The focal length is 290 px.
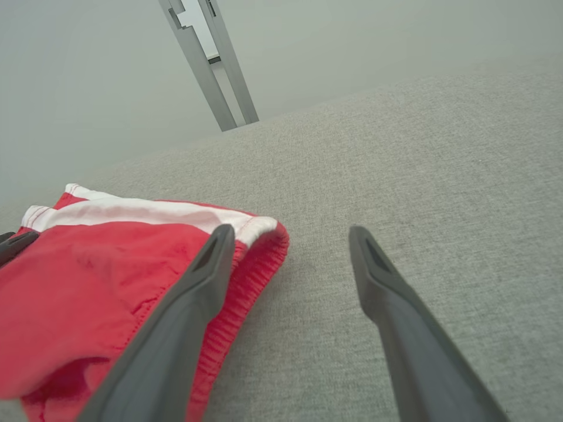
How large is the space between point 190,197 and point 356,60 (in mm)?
494

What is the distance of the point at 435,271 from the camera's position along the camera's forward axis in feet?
0.468

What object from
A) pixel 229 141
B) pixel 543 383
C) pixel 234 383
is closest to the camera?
pixel 543 383

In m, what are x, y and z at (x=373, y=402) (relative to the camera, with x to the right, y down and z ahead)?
(0.036, 0.076, 0.113)

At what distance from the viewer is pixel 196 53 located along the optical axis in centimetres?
57.3

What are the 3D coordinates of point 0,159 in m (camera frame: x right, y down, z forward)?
(-0.716, -0.132, 0.709)

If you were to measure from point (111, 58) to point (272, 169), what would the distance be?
21.31 inches

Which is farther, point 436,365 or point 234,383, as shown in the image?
point 234,383

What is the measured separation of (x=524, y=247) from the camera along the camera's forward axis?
0.139 metres

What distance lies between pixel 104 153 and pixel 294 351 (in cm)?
75.2

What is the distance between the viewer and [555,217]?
0.145 meters

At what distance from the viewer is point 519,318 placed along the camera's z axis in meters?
0.118

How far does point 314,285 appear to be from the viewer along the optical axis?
0.155 meters

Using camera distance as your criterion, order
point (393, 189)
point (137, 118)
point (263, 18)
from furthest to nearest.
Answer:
point (137, 118) > point (263, 18) > point (393, 189)

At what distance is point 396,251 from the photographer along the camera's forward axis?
156mm

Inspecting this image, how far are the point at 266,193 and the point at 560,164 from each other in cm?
19.0

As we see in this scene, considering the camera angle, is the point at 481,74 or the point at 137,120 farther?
the point at 137,120

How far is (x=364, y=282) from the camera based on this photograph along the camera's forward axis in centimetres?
8.5

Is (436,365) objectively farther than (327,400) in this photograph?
No

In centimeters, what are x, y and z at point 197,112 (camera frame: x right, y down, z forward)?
(-18.8, -22.1, 64.9)

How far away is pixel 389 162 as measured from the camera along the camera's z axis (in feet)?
0.698

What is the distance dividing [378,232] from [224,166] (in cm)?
16.7
